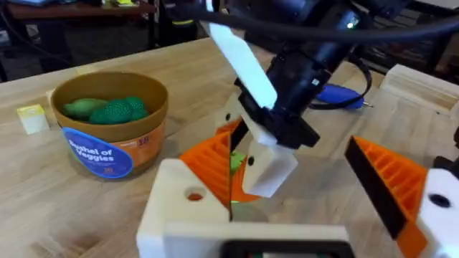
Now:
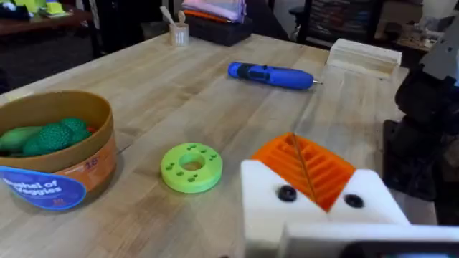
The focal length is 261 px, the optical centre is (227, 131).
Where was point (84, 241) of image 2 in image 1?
[124, 211]
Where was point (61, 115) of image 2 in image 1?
[122, 94]
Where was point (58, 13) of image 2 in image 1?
[126, 3]
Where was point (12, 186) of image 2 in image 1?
[74, 148]
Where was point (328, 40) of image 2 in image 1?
[383, 64]
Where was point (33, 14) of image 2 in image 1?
[105, 1]
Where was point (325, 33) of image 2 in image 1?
[381, 57]
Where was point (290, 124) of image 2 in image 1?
[333, 141]
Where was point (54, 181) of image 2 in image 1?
[110, 151]
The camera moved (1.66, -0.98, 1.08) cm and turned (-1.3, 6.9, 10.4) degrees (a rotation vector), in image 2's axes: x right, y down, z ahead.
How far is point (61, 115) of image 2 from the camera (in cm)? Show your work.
In image 1: (122, 94)
Lens distortion: small
Without the rotation = (122, 94) rotated by (1.3, -6.9, -10.4) degrees = (77, 109)
Parallax in x = 77 - 61 = 16 px
Pixels from centre = 77 - 227 = -150 px
Depth = (focal length × move right - pixels from centre × move ahead) / parallax = (261 × 1.66 - (-150) × 1.08) / 16 = (433.26 - (-162)) / 16 = 595.26 / 16 = 37.2 cm
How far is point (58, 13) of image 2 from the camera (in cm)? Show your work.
In image 1: (126, 3)
Lens distortion: small
Without the rotation = (126, 3) rotated by (1.3, -6.9, -10.4) degrees = (62, 12)
Parallax in x = 62 - 58 = 4 px, too small to triangulate
Estimated depth ≈ 137.6 cm
